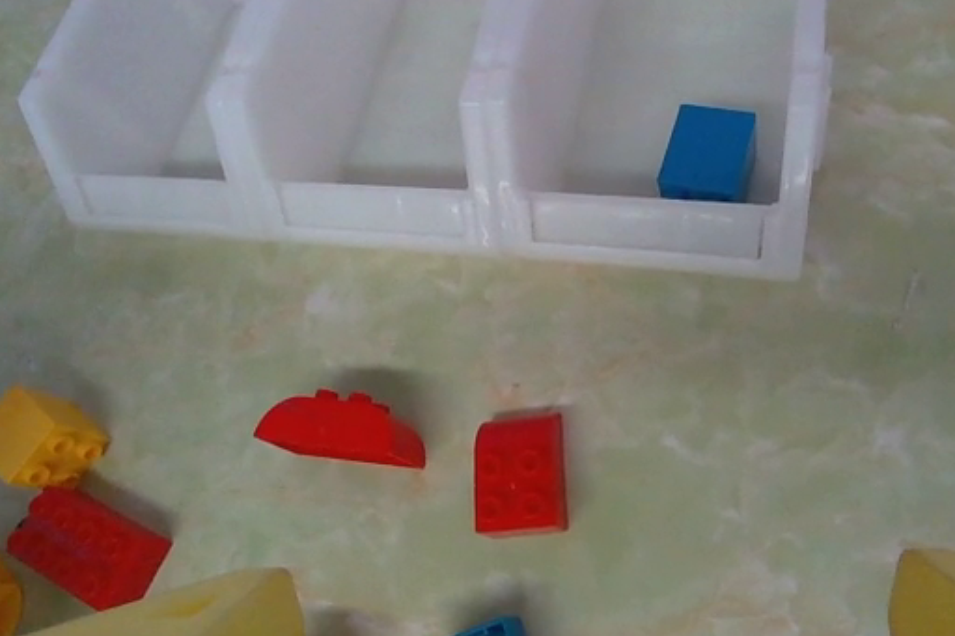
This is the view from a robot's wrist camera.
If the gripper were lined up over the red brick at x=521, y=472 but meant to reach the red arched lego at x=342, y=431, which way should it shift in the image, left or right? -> Left.
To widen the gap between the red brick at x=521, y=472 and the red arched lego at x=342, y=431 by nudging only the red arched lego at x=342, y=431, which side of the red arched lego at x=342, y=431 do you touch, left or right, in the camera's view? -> Right.
